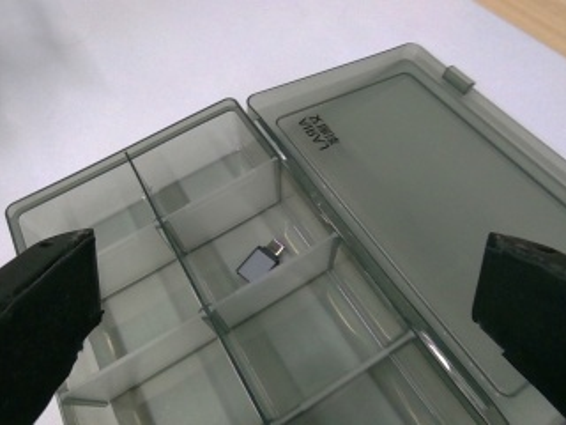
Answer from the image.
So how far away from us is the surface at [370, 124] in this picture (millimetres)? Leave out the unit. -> 238
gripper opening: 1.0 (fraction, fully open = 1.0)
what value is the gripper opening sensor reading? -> the gripper opening reads 1.0.
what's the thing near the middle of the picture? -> it's a small grey adapter with a metal plug.
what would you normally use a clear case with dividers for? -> storing and sorting small items
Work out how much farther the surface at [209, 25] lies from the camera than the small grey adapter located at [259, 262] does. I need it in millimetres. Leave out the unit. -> 103
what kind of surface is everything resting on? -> a plain white surface
